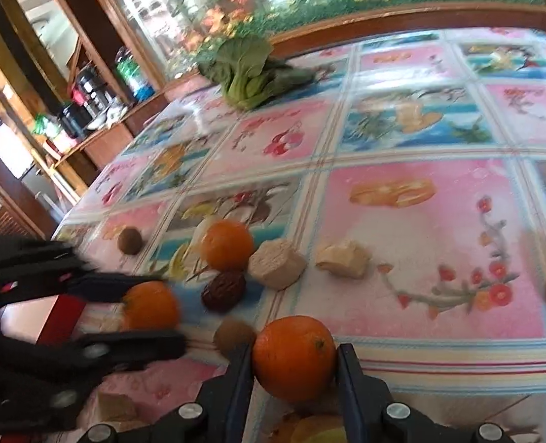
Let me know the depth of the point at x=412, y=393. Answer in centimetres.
9.8 cm
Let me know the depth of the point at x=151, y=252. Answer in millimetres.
252 mm
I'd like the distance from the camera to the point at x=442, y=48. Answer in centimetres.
33.9 cm
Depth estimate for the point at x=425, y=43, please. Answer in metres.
0.365 m
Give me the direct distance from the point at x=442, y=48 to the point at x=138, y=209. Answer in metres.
0.442 m
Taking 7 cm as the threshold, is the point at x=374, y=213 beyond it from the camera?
yes
